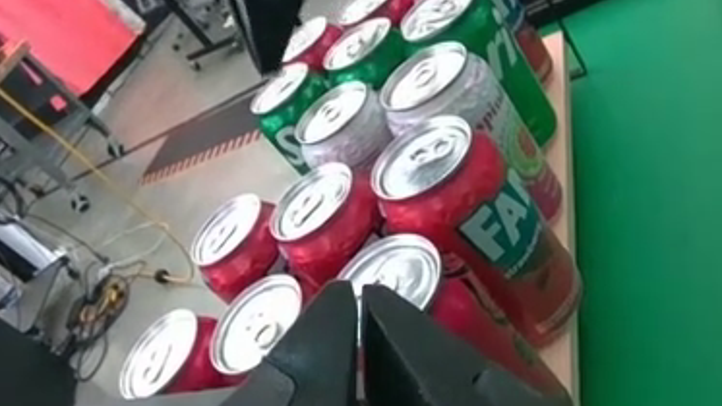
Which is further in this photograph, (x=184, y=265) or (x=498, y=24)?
(x=184, y=265)

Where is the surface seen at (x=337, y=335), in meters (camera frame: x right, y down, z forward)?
(-0.003, 0.017, 0.083)

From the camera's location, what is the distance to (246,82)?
144.82 inches

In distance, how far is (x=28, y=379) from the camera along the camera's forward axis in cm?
225.8

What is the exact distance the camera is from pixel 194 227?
2833 mm

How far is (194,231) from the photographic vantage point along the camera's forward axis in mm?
2802

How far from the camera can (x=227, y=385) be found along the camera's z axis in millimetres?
307

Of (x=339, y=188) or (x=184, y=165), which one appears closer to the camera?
(x=339, y=188)

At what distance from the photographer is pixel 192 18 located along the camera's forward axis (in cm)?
451.2

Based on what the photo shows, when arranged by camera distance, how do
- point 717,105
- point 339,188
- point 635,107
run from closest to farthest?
point 339,188 → point 717,105 → point 635,107

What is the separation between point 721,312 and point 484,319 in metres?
0.17

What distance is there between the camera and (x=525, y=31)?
18.17 inches

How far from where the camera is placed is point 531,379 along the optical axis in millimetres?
285

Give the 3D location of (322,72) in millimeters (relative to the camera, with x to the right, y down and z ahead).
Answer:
(-31, -100, 478)

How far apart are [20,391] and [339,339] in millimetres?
2540

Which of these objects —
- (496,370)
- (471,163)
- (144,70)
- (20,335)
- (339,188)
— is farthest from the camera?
(144,70)

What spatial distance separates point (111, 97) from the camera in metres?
5.36

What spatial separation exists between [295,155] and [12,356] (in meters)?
2.29

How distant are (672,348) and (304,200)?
214 mm

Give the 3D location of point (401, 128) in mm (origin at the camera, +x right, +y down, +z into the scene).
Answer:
(22, -42, 353)

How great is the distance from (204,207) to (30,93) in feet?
6.99

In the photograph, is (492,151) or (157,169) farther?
(157,169)

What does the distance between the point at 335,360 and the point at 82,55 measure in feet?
18.67
